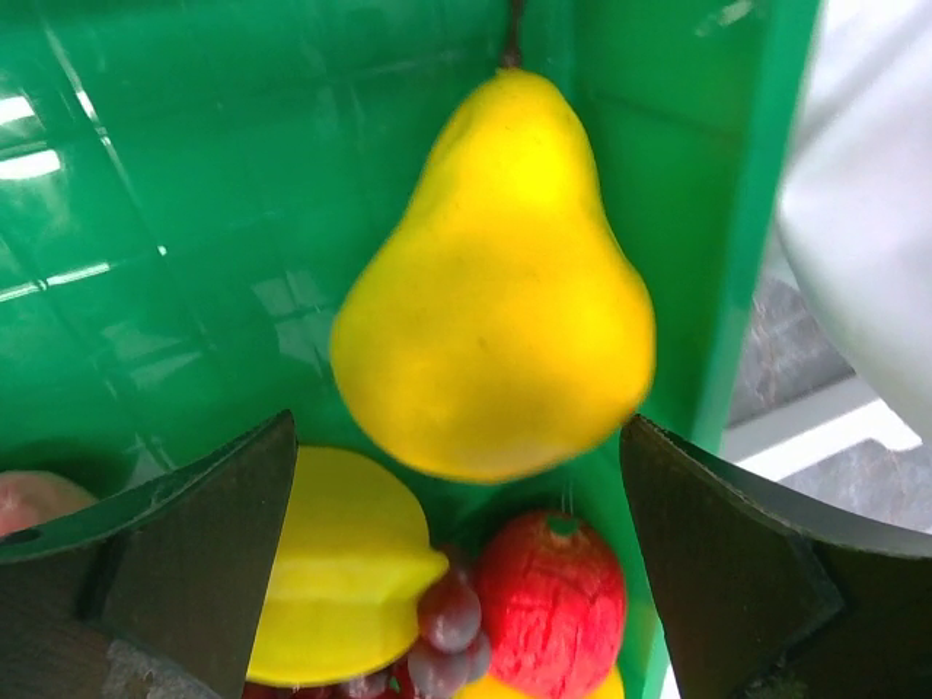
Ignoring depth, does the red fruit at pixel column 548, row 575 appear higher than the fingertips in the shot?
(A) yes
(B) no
B
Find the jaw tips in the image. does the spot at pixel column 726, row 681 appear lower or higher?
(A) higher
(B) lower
B
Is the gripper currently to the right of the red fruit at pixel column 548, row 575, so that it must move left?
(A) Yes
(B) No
B
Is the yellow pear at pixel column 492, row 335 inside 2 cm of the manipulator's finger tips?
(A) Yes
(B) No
B
